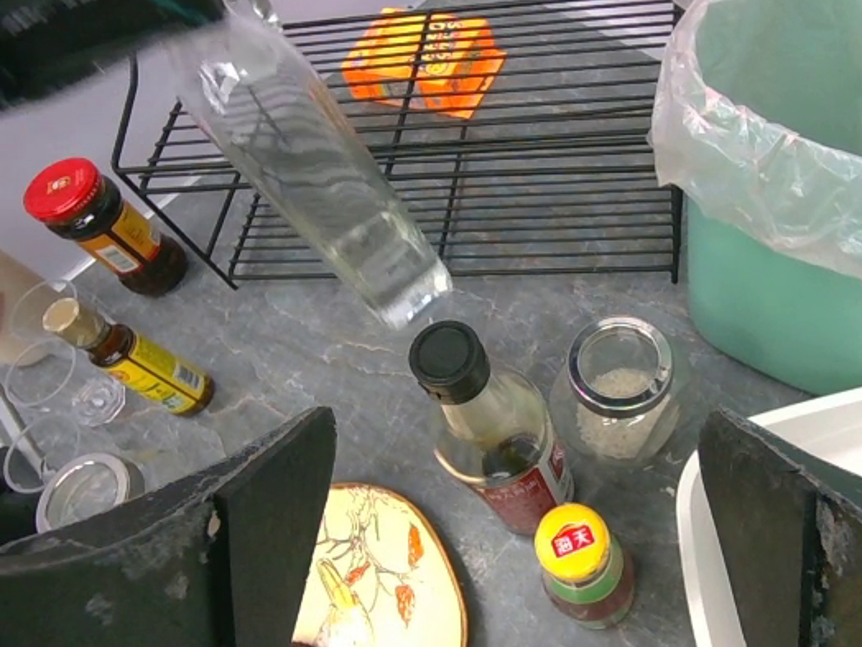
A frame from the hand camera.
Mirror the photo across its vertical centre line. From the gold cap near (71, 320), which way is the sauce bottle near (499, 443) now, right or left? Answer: left
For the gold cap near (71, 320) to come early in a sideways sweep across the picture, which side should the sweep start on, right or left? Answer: left
